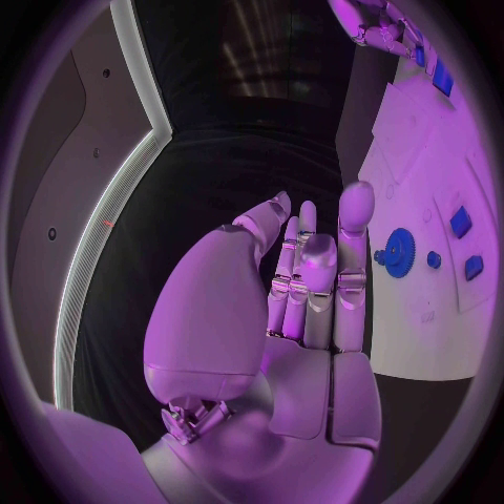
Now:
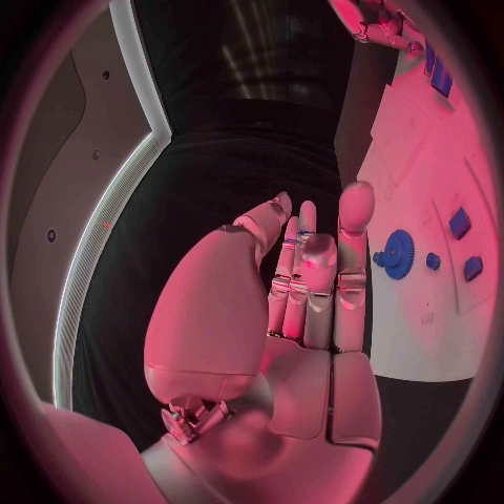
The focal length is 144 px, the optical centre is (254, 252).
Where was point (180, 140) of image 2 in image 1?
[180, 137]
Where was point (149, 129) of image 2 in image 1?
[150, 127]
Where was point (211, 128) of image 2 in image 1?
[212, 126]
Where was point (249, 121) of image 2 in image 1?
[250, 119]
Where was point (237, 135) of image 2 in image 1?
[238, 133]
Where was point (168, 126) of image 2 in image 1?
[169, 124]
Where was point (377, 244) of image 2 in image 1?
[378, 242]
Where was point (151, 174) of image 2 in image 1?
[152, 172]
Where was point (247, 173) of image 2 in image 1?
[248, 171]
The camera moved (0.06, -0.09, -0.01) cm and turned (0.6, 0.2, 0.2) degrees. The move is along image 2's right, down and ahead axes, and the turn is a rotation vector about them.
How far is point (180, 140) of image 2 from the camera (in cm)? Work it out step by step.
Same point in image 1: (180, 137)
Lens distortion: too large to triangulate
Estimated depth ≈ 125.1 cm
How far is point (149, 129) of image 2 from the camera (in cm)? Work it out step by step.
Same point in image 1: (150, 127)
Lens distortion: too large to triangulate
Estimated depth ≈ 107.8 cm
